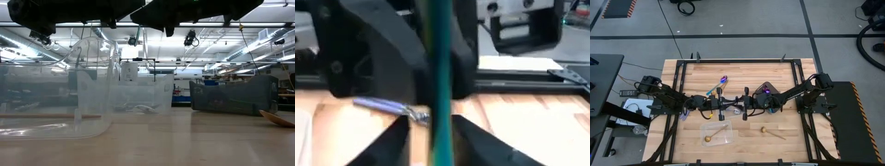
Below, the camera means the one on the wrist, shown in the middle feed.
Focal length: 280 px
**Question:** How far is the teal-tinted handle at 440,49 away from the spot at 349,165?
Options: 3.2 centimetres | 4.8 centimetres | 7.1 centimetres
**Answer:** 4.8 centimetres

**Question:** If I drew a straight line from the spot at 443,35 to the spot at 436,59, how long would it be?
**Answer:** 0.9 centimetres

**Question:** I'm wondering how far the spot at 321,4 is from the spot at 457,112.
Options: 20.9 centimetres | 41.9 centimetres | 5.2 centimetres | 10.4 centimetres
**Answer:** 41.9 centimetres

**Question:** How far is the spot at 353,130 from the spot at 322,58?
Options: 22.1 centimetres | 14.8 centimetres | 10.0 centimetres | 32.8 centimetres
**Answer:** 32.8 centimetres

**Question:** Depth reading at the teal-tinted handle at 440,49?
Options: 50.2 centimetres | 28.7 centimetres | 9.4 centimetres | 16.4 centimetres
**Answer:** 9.4 centimetres

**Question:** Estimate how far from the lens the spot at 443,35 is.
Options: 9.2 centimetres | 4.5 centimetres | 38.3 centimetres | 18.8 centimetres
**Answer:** 9.2 centimetres

